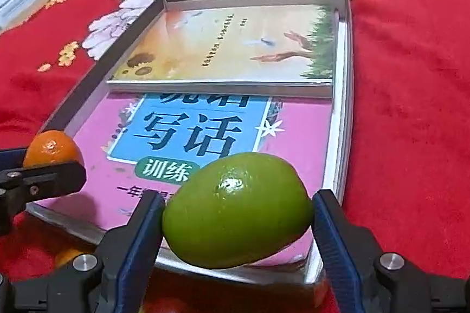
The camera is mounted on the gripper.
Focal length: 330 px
Is it the orange seen at (x=52, y=146) or the green fruit seen at (x=248, y=204) that's closer to the camera?

the green fruit

teleop here, will the green fruit seen at (x=248, y=204) fit between the pads at 3 cm open? Reply YES or NO.

NO

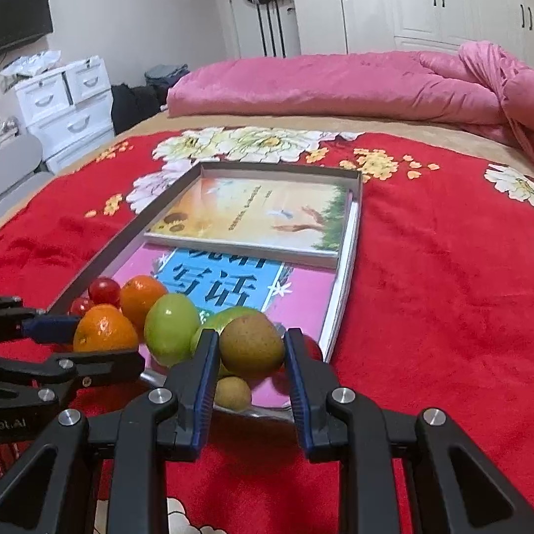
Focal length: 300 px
Is it the brown fruit seen at (x=252, y=347) or the red floral blanket seen at (x=483, y=311) that's closer to the camera?

the brown fruit

teleop here, will the brown fruit seen at (x=252, y=347) fit between the pads at 4 cm open? Reply YES or NO.

YES

